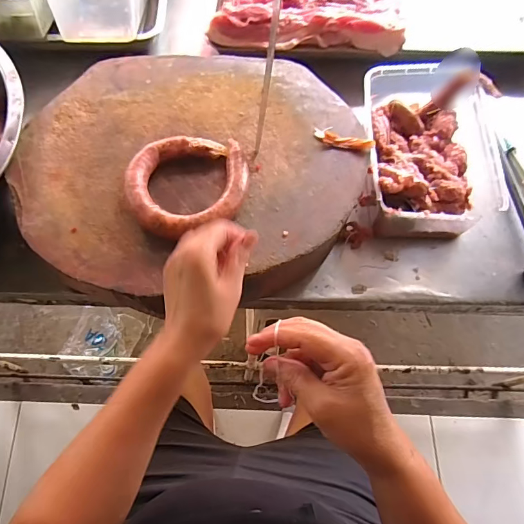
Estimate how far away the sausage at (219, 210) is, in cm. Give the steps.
Endpoints: (124, 187), (247, 187)
Real size: about 15.1 cm
Size in pixels = 247 - 124 = 123 px
Focal length: about 390 px
Distance from the camera = focal length * real size / size in pixels = 390 * 15.1 / 123 = 47.9 cm
